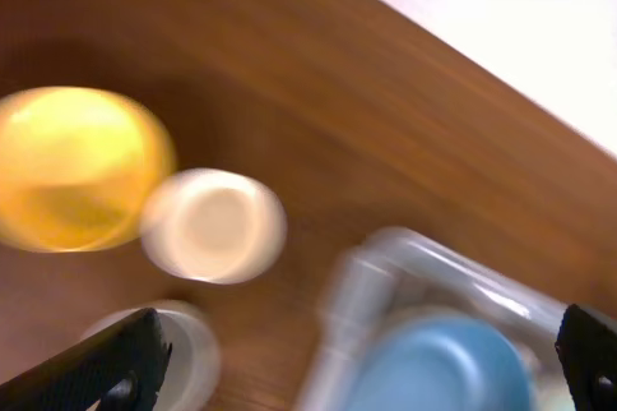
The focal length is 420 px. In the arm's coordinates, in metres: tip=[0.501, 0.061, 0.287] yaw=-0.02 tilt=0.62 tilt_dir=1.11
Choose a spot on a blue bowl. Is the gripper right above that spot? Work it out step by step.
Blue bowl: at (444, 365)
Where the gripper would land: (271, 249)
Error right in the picture ≈ 0.160 m
Error up in the picture ≈ -0.109 m
Picture right, in the arm's axes = (cos(yaw), sin(yaw)) = (cos(-0.02), sin(-0.02)) = (1.000, -0.020)
Picture up, in the arm's axes = (-sin(yaw), cos(yaw)) = (0.020, 1.000)
Move = error right × picture right + error up × picture up = 0.160 × (1.000, -0.020) + (-0.109) × (0.020, 1.000) = (0.158, -0.112) m
Target = tip + move = (0.501, 0.061) + (0.158, -0.112) = (0.659, -0.051) m
Length of the move = √(0.158² + (-0.112)²) = 0.194 m
Lined up (within 0.02 m)? 0.194 ≥ 0.02, so no
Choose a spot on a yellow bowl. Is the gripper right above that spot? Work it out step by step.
Yellow bowl: at (66, 149)
Where the gripper would land: (271, 249)
Error right in the picture ≈ -0.167 m
Error up in the picture ≈ 0.081 m
Picture right, in the arm's axes = (cos(yaw), sin(yaw)) = (cos(-0.02), sin(-0.02)) = (1.000, -0.020)
Picture up, in the arm's axes = (-sin(yaw), cos(yaw)) = (0.020, 1.000)
Move = error right × picture right + error up × picture up = -0.167 × (1.000, -0.020) + 0.081 × (0.020, 1.000) = (-0.165, 0.084) m
Target = tip + move = (0.501, 0.061) + (-0.165, 0.084) = (0.336, 0.145) m
Length of the move = √((-0.165)² + 0.084²) = 0.185 m
Lined up (within 0.02 m)? 0.185 ≥ 0.02, so no
